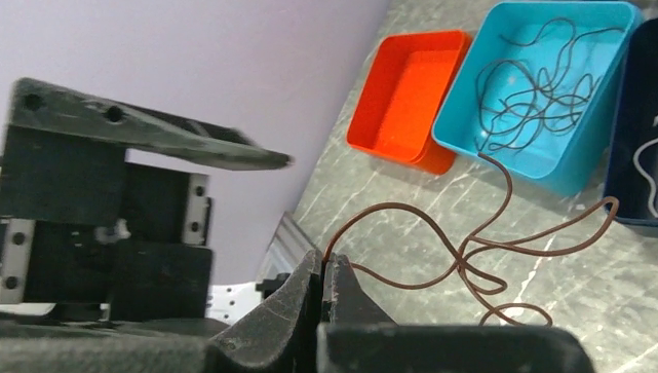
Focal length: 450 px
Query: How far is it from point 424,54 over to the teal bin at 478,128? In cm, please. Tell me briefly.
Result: ~19.2 centimetres
